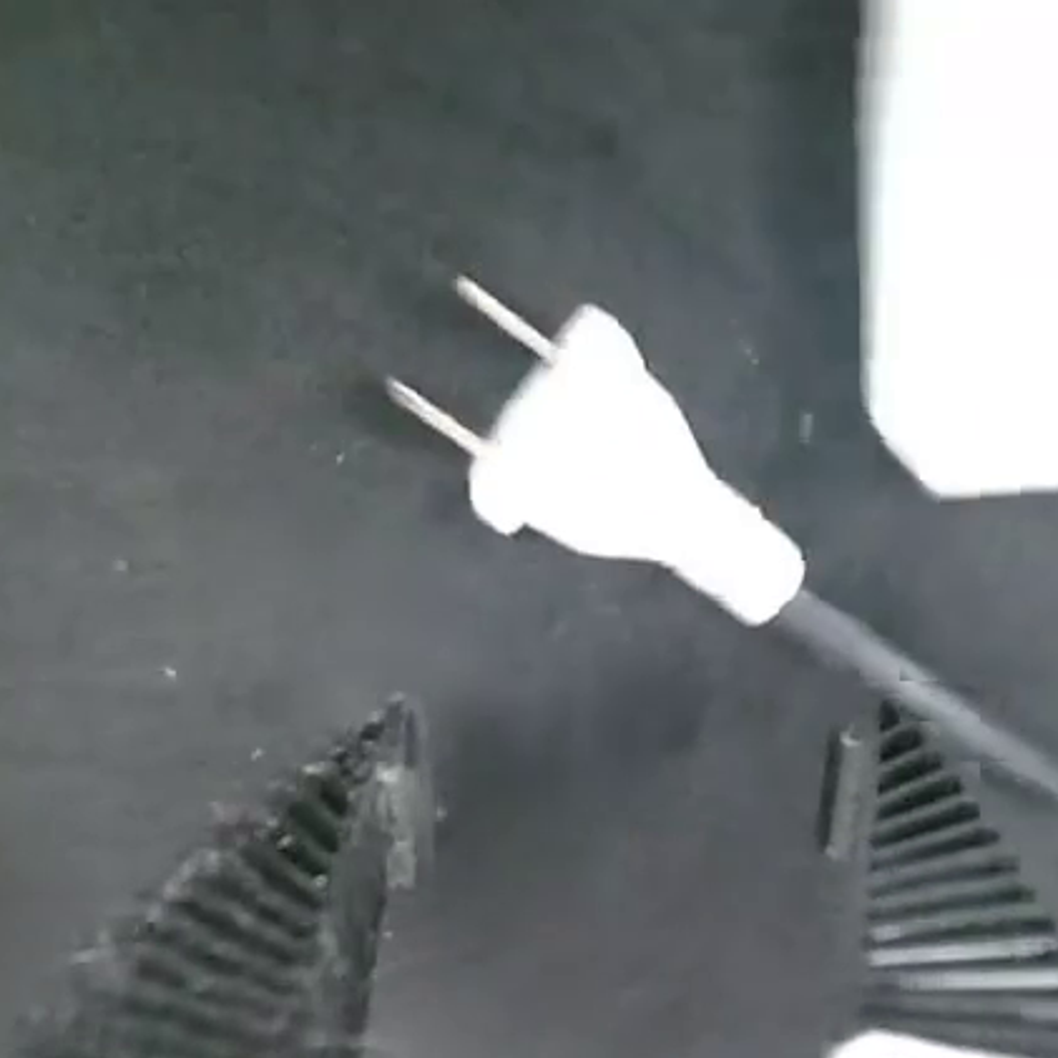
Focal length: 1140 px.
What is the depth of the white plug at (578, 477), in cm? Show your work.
Physical size ≈ 2.5 cm
Edge pixels: (506, 535), (675, 401)
Size in the image = √((675 - 506)² + (535 - 401)²) = 216 px
Distance from the camera = focal length · physical size / size in the image = 1140 · 2.5 / 216 = 13.2 cm
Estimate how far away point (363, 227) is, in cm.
12.0
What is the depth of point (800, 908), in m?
0.165
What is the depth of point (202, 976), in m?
0.089
